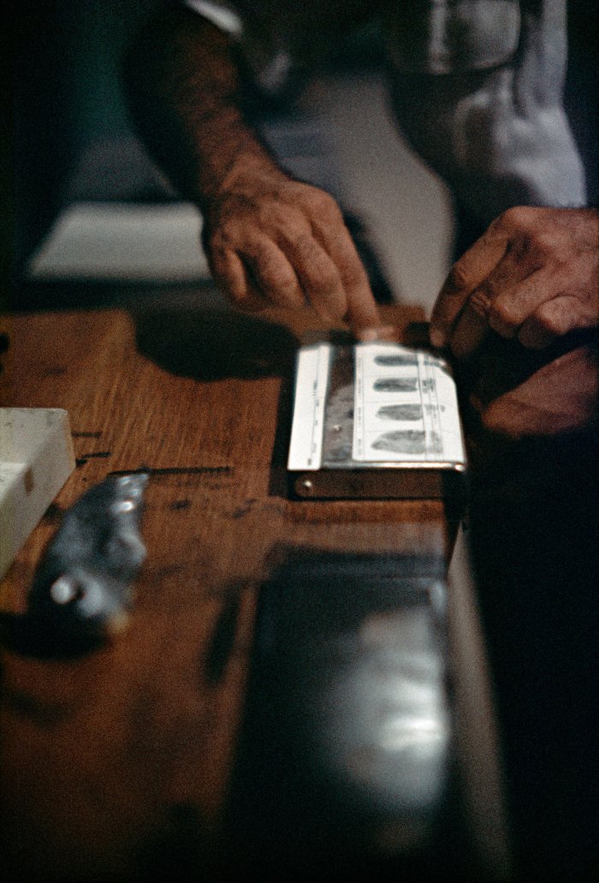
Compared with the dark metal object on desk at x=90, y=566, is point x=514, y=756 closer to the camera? No.
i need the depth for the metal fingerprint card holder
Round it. About 0.60 m.
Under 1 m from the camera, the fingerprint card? Yes.
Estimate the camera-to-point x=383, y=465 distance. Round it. About 0.57 m.
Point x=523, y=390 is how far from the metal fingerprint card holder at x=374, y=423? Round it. About 0.16 m.
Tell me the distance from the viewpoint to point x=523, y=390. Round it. About 0.70 m.
